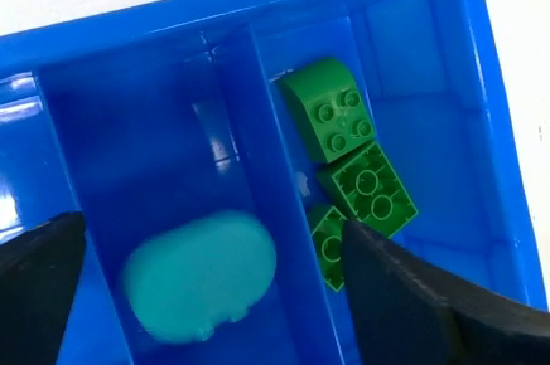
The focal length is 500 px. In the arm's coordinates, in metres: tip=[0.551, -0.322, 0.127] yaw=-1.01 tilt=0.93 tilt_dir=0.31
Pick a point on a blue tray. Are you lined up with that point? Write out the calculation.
Blue tray: pixel (141, 118)
Spot straight below the gripper: (155, 209)
Offset right in the picture ≈ -0.007 m
Offset up in the picture ≈ 0.043 m
Picture right, in the arm's axes = (cos(yaw), sin(yaw)) = (cos(-1.01), sin(-1.01)) = (0.532, -0.847)
Picture up, in the arm's axes = (-sin(yaw), cos(yaw)) = (0.847, 0.532)
Move = offset right × picture right + offset up × picture up = -0.007 × (0.532, -0.847) + 0.043 × (0.847, 0.532) = (0.033, 0.029) m
Goal = tip + move = (0.551, -0.322) + (0.033, 0.029) = (0.584, -0.293) m
Distance to move = √(0.033² + 0.029²) = 0.044 m
Lined up (within 0.02 m)? 0.044 ≥ 0.02, so no
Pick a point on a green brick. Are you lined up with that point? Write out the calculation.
Green brick: pixel (321, 93)
Spot straight below the gripper: (155, 209)
Offset right in the picture ≈ 0.076 m
Offset up in the picture ≈ 0.056 m
Picture right, in the arm's axes = (cos(yaw), sin(yaw)) = (cos(-1.01), sin(-1.01)) = (0.532, -0.847)
Picture up, in the arm's axes = (-sin(yaw), cos(yaw)) = (0.847, 0.532)
Move = offset right × picture right + offset up × picture up = 0.076 × (0.532, -0.847) + 0.056 × (0.847, 0.532) = (0.088, -0.035) m
Goal = tip + move = (0.551, -0.322) + (0.088, -0.035) = (0.639, -0.357) m
Distance to move = √(0.088² + (-0.035)²) = 0.095 m
Lined up (within 0.02 m)? 0.095 ≥ 0.02, so no
